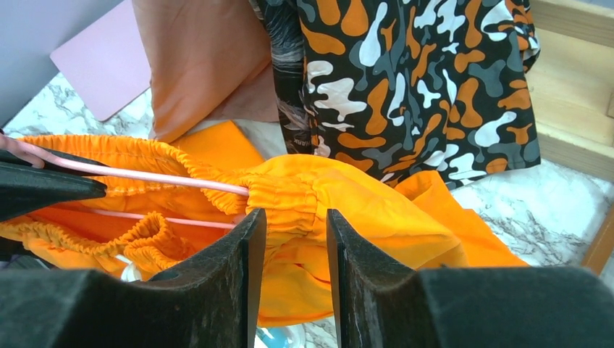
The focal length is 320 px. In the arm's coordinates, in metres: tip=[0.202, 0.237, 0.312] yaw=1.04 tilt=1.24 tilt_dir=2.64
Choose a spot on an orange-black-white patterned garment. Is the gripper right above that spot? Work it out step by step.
Orange-black-white patterned garment: at (403, 101)
Where the gripper would land: (304, 227)
Gap right in the image ≈ 0.090 m
Gap up in the image ≈ 0.154 m
Image right, in the arm's axes = (cos(yaw), sin(yaw)) = (cos(1.04), sin(1.04)) = (0.506, 0.862)
Image up, in the arm's axes = (-sin(yaw), cos(yaw)) = (-0.862, 0.506)
Move = gap right × image right + gap up × image up = 0.090 × (0.506, 0.862) + 0.154 × (-0.862, 0.506) = (-0.087, 0.156) m
New position = tip + move = (0.202, 0.237) + (-0.087, 0.156) = (0.115, 0.393) m
Distance to move = √((-0.087)² + 0.156²) = 0.179 m
Lined up (within 0.02 m)? 0.179 ≥ 0.02, so no
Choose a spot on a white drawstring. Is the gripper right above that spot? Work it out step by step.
White drawstring: at (129, 272)
Where the gripper would land: (304, 227)
Gap right in the image ≈ -0.138 m
Gap up in the image ≈ -0.017 m
Image right, in the arm's axes = (cos(yaw), sin(yaw)) = (cos(1.04), sin(1.04)) = (0.506, 0.862)
Image up, in the arm's axes = (-sin(yaw), cos(yaw)) = (-0.862, 0.506)
Move = gap right × image right + gap up × image up = -0.138 × (0.506, 0.862) + (-0.017) × (-0.862, 0.506) = (-0.055, -0.128) m
New position = tip + move = (0.202, 0.237) + (-0.055, -0.128) = (0.147, 0.109) m
Distance to move = √((-0.055)² + (-0.128)²) = 0.139 m
Lined up (within 0.02 m)? 0.139 ≥ 0.02, so no
